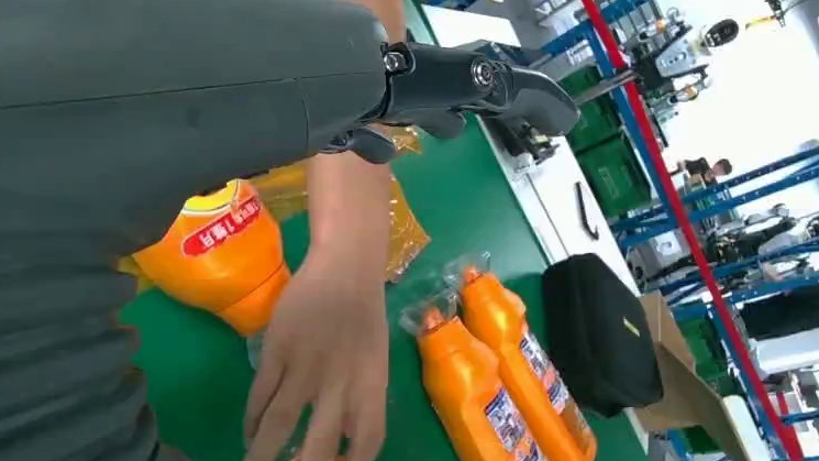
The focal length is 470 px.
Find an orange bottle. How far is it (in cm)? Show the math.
Location: (235, 228)
Edge pixels: (187, 303), (271, 217)
Size in the image = √((271 − 187)² + (303 − 217)²) = 120 px
Real size ≈ 7.1 cm
Distance from the camera = focal length × real size / size in the image = 470 × 7.1 / 120 = 27.8 cm
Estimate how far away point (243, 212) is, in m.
0.28
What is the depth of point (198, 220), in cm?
26.6
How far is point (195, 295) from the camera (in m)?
0.28
